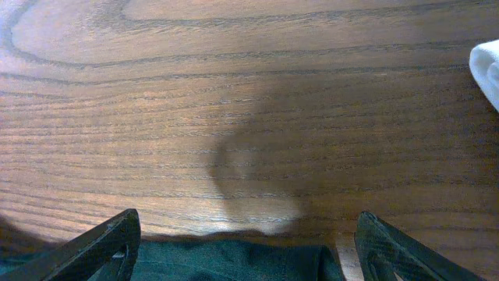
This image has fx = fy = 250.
**Question:** The gripper must shift which way to line up with the cloth at [224, 261], left or right? Return JSON.
**Answer:** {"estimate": "left"}

**Question:** What tool-frame translation puts the tip on the white garment at [484, 57] in mm? Return JSON. Positive means right and up and forward.
**Answer:** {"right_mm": 88, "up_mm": 60, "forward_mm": 26}

**Question:** How far forward along the gripper's pointing direction does the cloth at [224, 261] sit relative to the gripper's fingertips in mm? Return JSON.
**Answer:** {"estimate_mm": 13}

